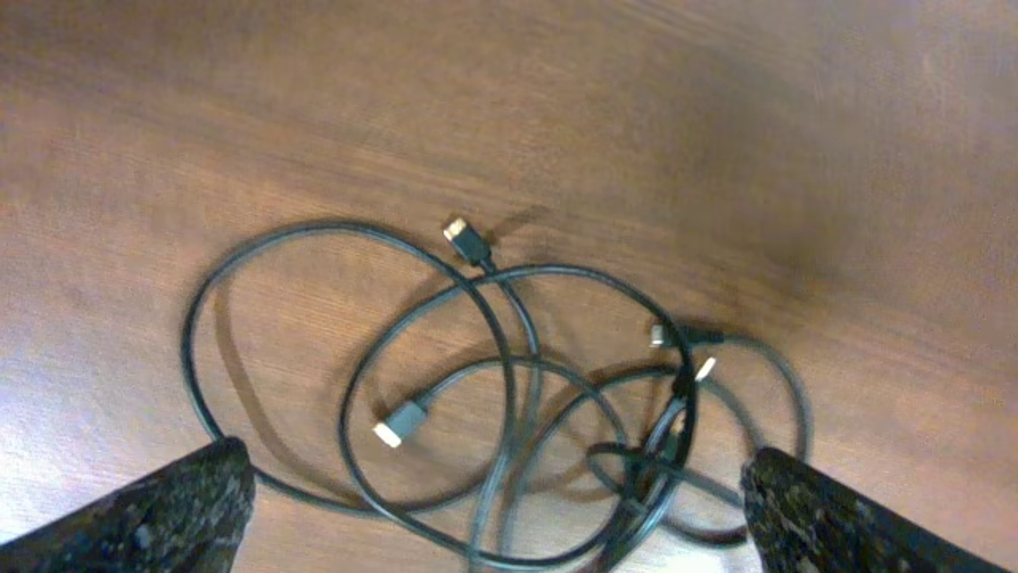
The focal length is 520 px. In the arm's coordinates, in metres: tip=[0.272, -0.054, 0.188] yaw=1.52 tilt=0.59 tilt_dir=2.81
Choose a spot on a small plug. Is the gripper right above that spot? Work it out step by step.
Small plug: pixel (404, 420)
Going straight down, the gripper lands at: (443, 385)
Error right in the image ≈ -0.020 m
Error up in the image ≈ -0.019 m
Image right, in the arm's axes = (cos(yaw), sin(yaw)) = (cos(1.52), sin(1.52)) = (0.051, 0.999)
Image up, in the arm's axes = (-sin(yaw), cos(yaw)) = (-0.999, 0.051)
Move = error right · image right + error up · image up = -0.020 · (0.051, 0.999) + (-0.019) · (-0.999, 0.051) = (0.018, -0.021) m
Target = tip + move = (0.272, -0.054) + (0.018, -0.021) = (0.290, -0.075) m
Length of the move = √(0.018² + (-0.021)²) = 0.028 m
Lined up (within 0.02 m)? 0.028 ≥ 0.02, so no
